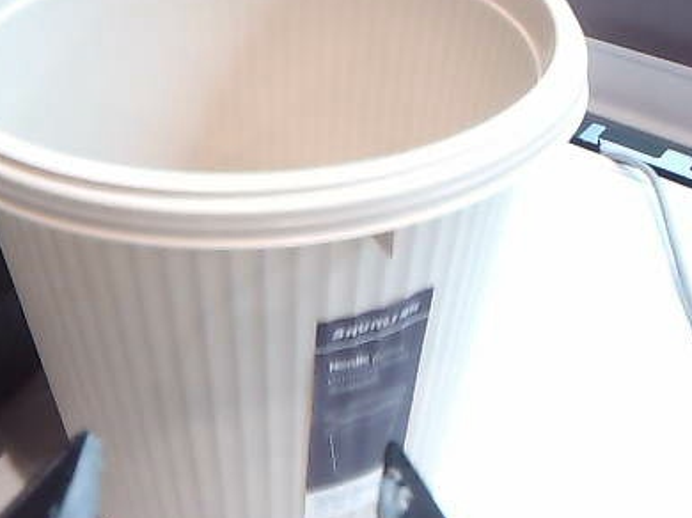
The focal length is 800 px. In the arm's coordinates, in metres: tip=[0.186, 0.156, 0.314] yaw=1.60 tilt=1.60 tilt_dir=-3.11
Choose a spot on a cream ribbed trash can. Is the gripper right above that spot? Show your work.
Cream ribbed trash can: pixel (249, 304)
Going straight down, the gripper lands: below the image
Gap right in the image ≈ -0.015 m
Gap up in the image ≈ 0.118 m
Image right, in the arm's axes = (cos(yaw), sin(yaw)) = (cos(1.60), sin(1.60)) = (-0.029, 1.000)
Image up, in the arm's axes = (-sin(yaw), cos(yaw)) = (-1.000, -0.029)
Move = gap right × image right + gap up × image up = -0.015 × (-0.029, 1.000) + 0.118 × (-1.000, -0.029) = (-0.118, -0.018) m
Target = tip + move = (0.186, 0.156) + (-0.118, -0.018) = (0.068, 0.138) m
Distance to move = √((-0.118)² + (-0.018)²) = 0.119 m
Lined up (within 0.02 m)? 0.119 ≥ 0.02, so no
